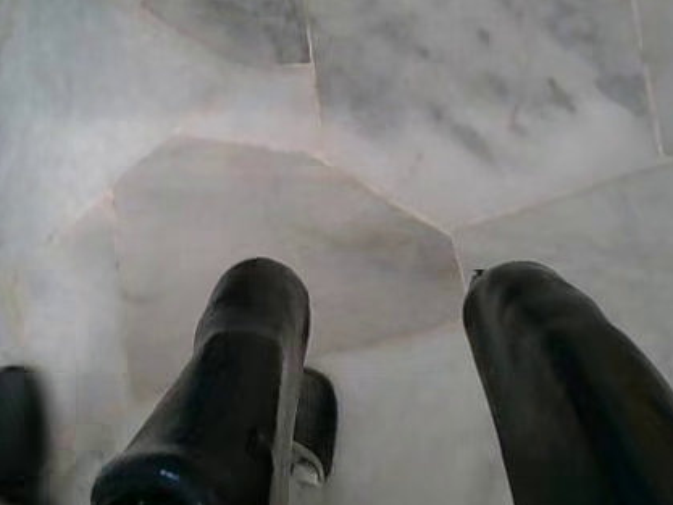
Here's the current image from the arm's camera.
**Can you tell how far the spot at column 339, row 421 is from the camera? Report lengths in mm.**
614

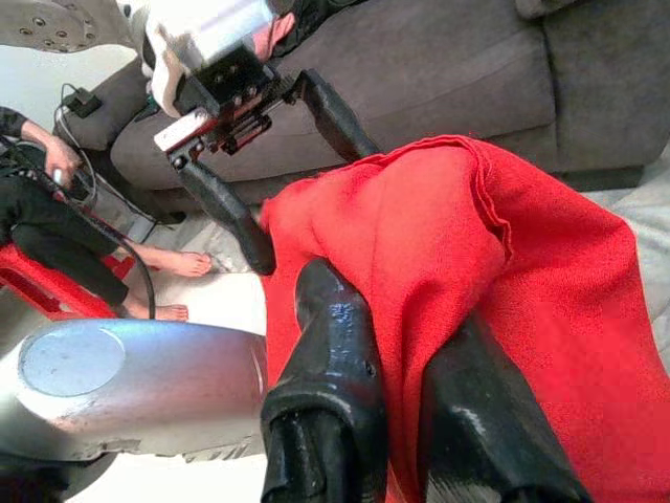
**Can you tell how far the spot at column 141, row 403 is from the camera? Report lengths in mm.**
254

